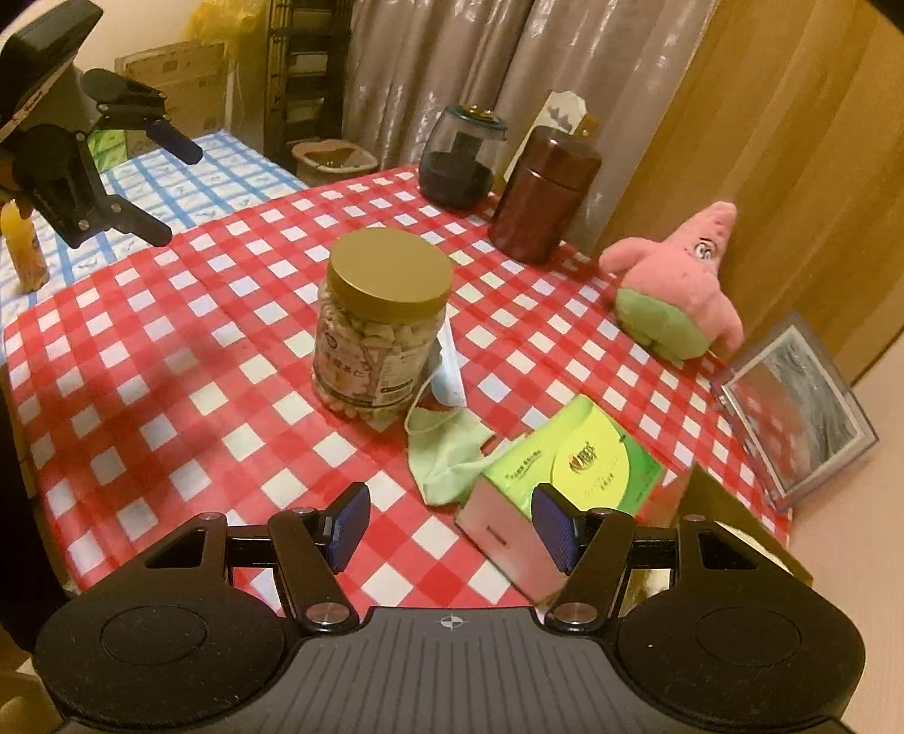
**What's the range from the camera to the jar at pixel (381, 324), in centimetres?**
28.6 centimetres

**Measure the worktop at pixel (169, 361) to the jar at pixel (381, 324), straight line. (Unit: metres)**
0.223 metres

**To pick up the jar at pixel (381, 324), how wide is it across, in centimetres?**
9.3 centimetres

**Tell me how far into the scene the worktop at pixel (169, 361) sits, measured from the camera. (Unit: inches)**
13.1 inches

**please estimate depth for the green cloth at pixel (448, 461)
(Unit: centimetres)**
34.1 centimetres

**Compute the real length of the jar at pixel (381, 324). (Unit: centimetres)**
16.5 centimetres

